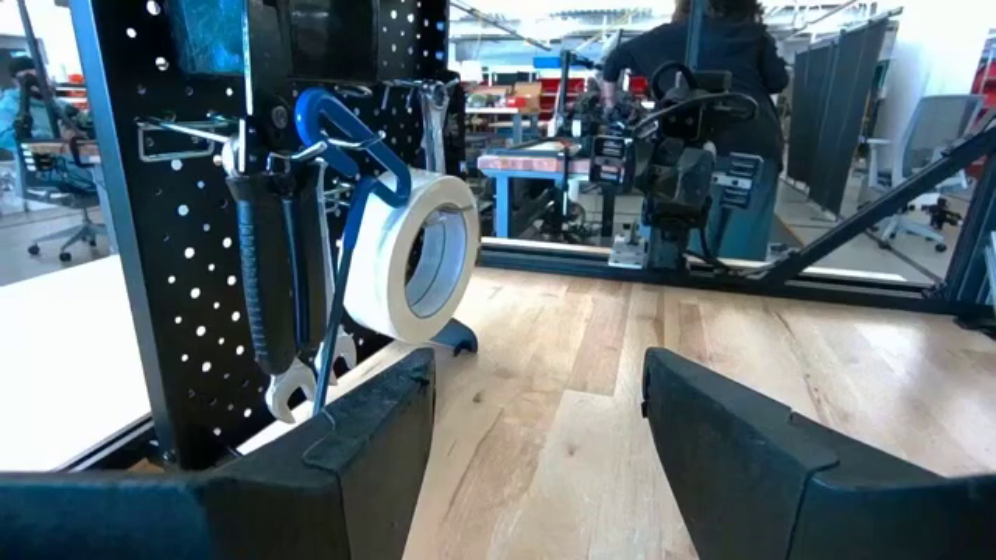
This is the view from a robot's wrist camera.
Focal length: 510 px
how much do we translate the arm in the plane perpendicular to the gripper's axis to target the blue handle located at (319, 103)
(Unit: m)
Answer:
0.088 m to the left; 0.055 m up
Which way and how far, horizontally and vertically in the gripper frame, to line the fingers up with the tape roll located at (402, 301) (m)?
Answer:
0.072 m to the left; 0.061 m down
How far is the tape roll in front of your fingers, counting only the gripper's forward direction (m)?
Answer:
about 0.195 m
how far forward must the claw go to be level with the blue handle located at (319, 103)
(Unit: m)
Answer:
about 0.129 m
